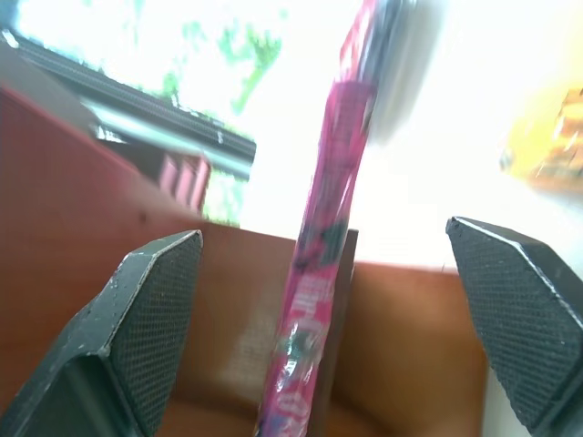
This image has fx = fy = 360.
depth to the spot at pixel (139, 306) - 0.065 m
direct distance the spot at pixel (530, 421)–the spot at pixel (520, 317) - 0.019 m
the spot at pixel (133, 362) camera depth - 0.063 m
the spot at pixel (520, 317) depth value - 0.071 m
the spot at pixel (530, 421) depth from viewpoint - 0.067 m
range the spot at pixel (133, 362) to the spot at pixel (530, 292) - 0.075 m
range to the spot at pixel (557, 406) - 0.063 m
